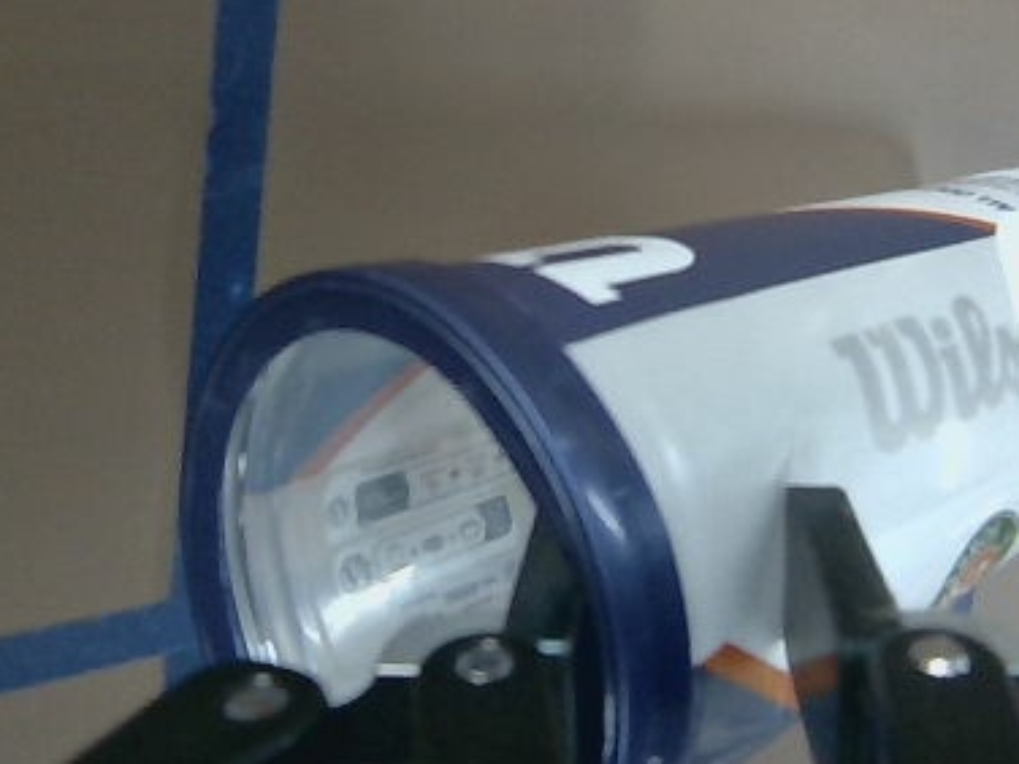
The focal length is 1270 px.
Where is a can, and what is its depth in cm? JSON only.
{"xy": [551, 434], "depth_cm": 12.8}
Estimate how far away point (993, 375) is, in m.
0.186
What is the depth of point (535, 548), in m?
0.137
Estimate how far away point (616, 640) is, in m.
0.126
